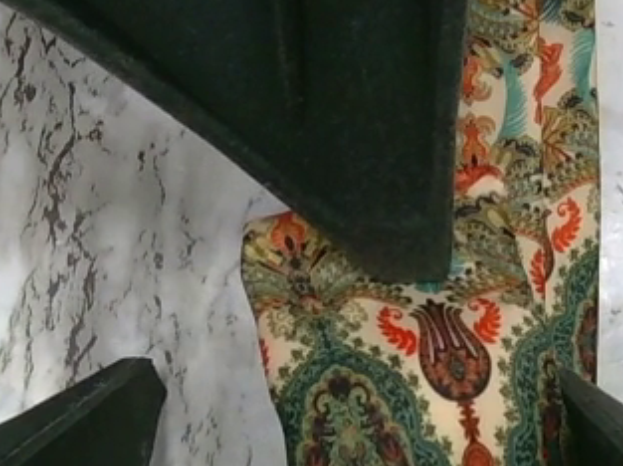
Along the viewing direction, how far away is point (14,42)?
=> Around 17.0 cm.
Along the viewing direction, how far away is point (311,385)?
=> Around 11.7 cm.
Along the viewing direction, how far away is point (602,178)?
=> Around 15.8 cm.
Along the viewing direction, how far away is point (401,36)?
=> Around 10.8 cm.
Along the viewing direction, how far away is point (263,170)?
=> Around 11.5 cm.
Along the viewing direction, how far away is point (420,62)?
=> Around 11.0 cm.
